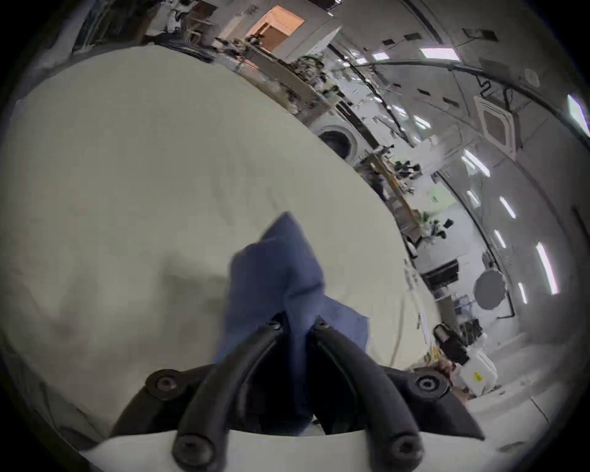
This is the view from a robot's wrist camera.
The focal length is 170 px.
Relative to the camera, the point at x=261, y=122 sits at a depth of 451 mm.
The range from the camera to the point at x=143, y=189 is 157 mm.
Looking at the point at x=306, y=122 and the point at x=214, y=308, the camera sits closer to the point at x=214, y=308.
The point at x=266, y=180 has a depth from the camera of 345 mm.
Between the point at x=169, y=325 and the point at x=170, y=193, the one closer to the camera is the point at x=169, y=325.
